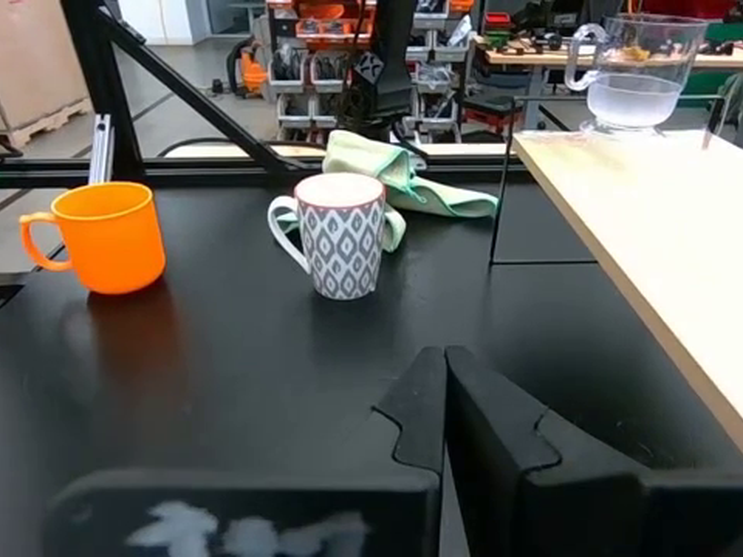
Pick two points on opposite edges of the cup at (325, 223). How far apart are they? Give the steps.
True size ≈ 11.9 cm
Endpoints: (325, 174), (325, 296)
Size in pixels = 296 - 174 = 122 px
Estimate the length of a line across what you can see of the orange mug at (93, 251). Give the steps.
True size ≈ 10.5 cm
Endpoints: (81, 188), (102, 293)
Size in pixels = sqrt((102 - 81)^2 + (293 - 188)^2) = 107 px
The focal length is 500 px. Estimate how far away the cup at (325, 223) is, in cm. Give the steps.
Distance from the camera = focal length * true size / size in pixels = 500 * 11.9 / 122 = 48.8 cm
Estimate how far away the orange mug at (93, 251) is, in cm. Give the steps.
Distance from the camera = focal length * true size / size in pixels = 500 * 10.5 / 107 = 49.1 cm
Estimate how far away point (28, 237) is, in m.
0.47
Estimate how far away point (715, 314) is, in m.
0.24
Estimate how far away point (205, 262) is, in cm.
55.8
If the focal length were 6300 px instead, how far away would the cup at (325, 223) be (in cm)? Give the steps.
Distance from the camera = focal length * true size / size in pixels = 6300 * 11.9 / 122 = 614.5 cm
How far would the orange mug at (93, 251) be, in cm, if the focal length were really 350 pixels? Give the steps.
Distance from the camera = focal length * true size / size in pixels = 350 * 10.5 / 107 = 34.3 cm
